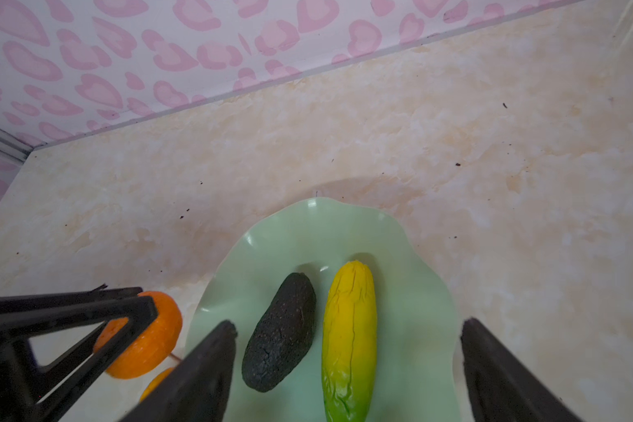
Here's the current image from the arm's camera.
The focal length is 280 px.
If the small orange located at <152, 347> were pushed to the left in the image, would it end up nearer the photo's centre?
no
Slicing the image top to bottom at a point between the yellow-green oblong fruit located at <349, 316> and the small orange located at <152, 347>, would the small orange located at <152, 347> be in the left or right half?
left
